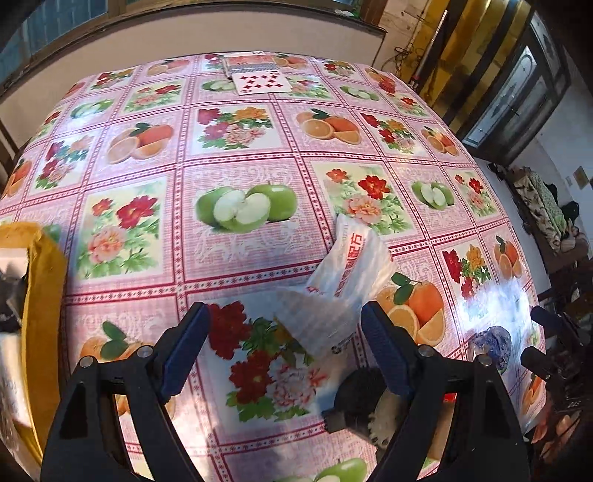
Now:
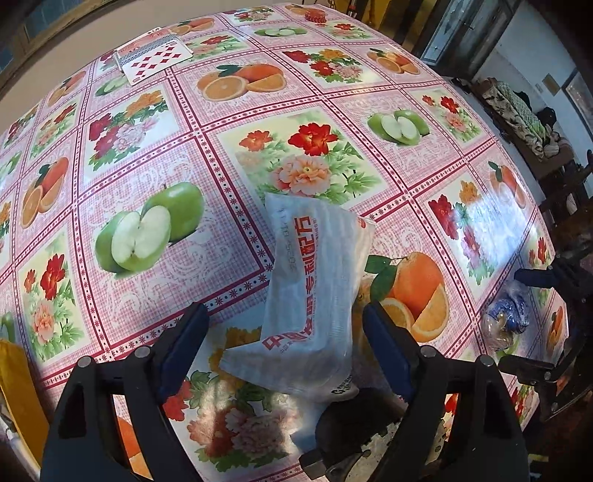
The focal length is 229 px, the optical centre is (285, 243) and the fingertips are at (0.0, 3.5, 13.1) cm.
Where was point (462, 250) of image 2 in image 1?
[461, 291]
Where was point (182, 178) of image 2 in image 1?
[283, 181]
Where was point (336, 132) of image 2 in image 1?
[389, 186]
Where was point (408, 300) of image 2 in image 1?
[417, 311]
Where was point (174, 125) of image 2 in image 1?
[278, 141]
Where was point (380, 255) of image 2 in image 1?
[404, 275]
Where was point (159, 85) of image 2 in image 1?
[264, 105]
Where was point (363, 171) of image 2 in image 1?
[403, 218]
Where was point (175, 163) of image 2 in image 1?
[278, 169]
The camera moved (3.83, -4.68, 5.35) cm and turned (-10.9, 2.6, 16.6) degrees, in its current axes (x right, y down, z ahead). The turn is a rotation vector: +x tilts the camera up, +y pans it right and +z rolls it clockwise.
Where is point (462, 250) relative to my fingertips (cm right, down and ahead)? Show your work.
In image 1: (461, 291)
Lens distortion: large, but it has little effect on this depth
Corrected for the turn = (461, 291) rotated by (10.9, -2.6, -16.6) degrees = (445, 198)
Disparity in y = 198 - 250 = -52 px
Pixels from centre = 198 - 243 = -45 px
Depth = (focal length · move down - pixels from centre · move ahead) / disparity = (229 · (-4.68) - (-45) · 5.35) / (-52) = (-1071.72 - (-240.75)) / (-52) = -830.97 / (-52) = 16.0 cm
Right of the camera ≈ 15.9 cm
Down from the camera ≈ 0.6 cm
Offset = (right, down, depth) - fingertips = (15.9, 0.6, 16.0) - (0.0, 3.5, 13.1) = (15.9, -2.9, 2.9) cm
Is that point where the fingertips would close? no
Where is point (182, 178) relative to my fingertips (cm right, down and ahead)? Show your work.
In image 1: (283, 181)
Lens distortion: too large to triangulate
Depth by eye ≈ 14.3 cm
Right of the camera ≈ -7.1 cm
Down from the camera ≈ -4.5 cm
Offset = (right, down, depth) - fingertips = (-7.1, -4.5, 14.3) - (0.0, 3.5, 13.1) = (-7.1, -8.0, 1.2) cm
Is that point where the fingertips would close? no
